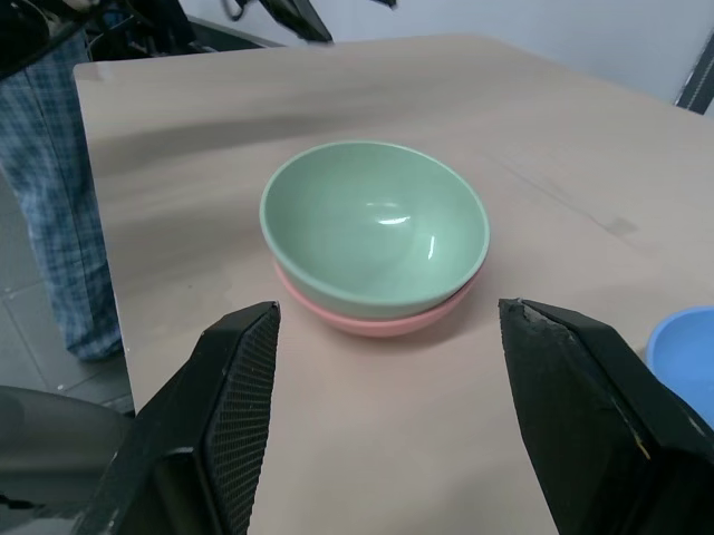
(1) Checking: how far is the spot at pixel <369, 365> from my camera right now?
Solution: The spot at pixel <369, 365> sits about 258mm away.
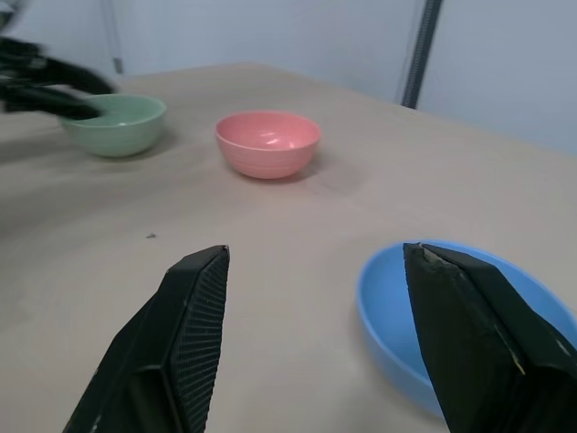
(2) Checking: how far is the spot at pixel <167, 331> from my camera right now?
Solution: The spot at pixel <167, 331> sits about 62mm away.
